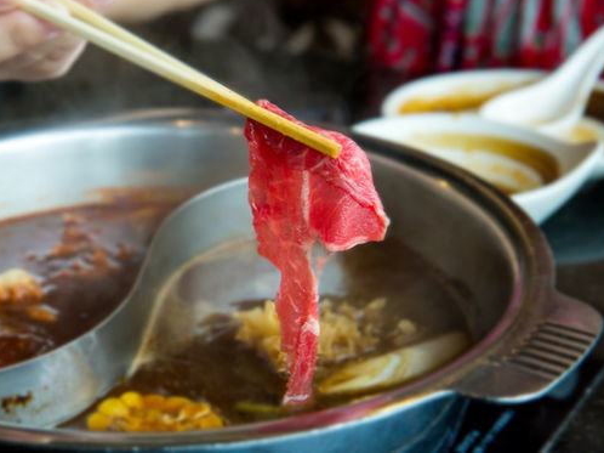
(1) Quick one: the thinly sliced meat at pixel (303, 221) or the point at (193, 120), which is farther out from the camera? Answer in a sentence.
Solution: The point at (193, 120) is further away.
(2) How far is the point at (402, 255) from me, looking through this camera? (in cm) Answer in a sentence.
Solution: It's roughly 59.2 cm from the lens.
(3) Find the depth of the point at (17, 174). (in cm) Tell me briefly.
Solution: Estimated at 64.3 cm.
(4) In this picture, how far from the camera is the point at (121, 185)? (in cm) Tell me briefly.
Solution: 66.5 cm from the camera.
(5) What's the distance between the point at (193, 120) and the thinly sliced meat at pixel (303, 221)? (in cm) Tell me briefly.
Solution: About 19.3 cm.
(6) The point at (121, 185) and the point at (17, 174): distance? (in cm) Tell me briefly.
Solution: Estimated: 5.9 cm.
